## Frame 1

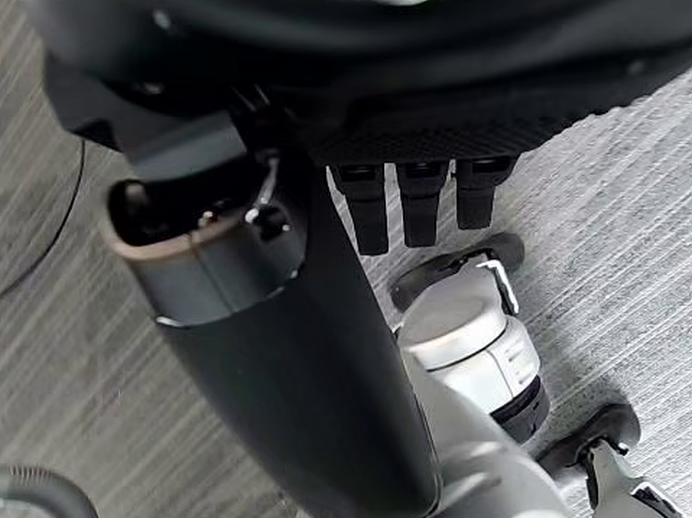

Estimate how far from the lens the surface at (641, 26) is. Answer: about 49 mm
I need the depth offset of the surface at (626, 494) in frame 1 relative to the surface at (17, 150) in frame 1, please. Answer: about -279 mm
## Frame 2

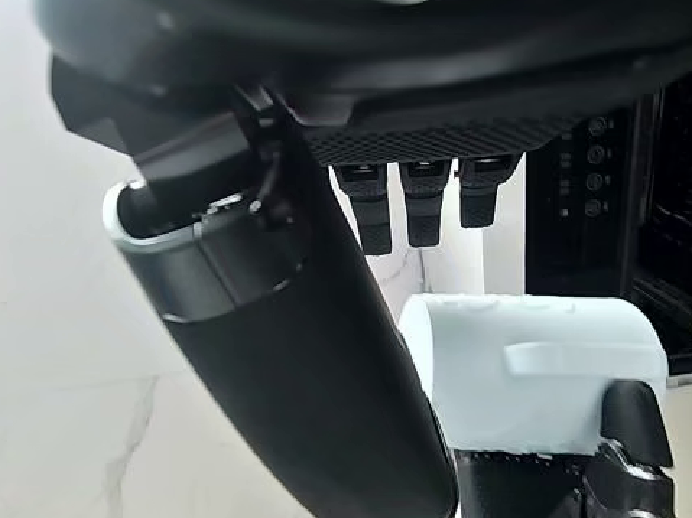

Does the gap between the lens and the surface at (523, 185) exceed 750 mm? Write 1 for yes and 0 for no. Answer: 0
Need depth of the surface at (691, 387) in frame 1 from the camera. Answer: about 558 mm
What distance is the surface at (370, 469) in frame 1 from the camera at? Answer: about 89 mm
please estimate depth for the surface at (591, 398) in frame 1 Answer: about 591 mm
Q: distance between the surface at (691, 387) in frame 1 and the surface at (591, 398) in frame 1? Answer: about 130 mm
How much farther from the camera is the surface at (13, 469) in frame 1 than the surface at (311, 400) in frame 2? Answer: 461 mm
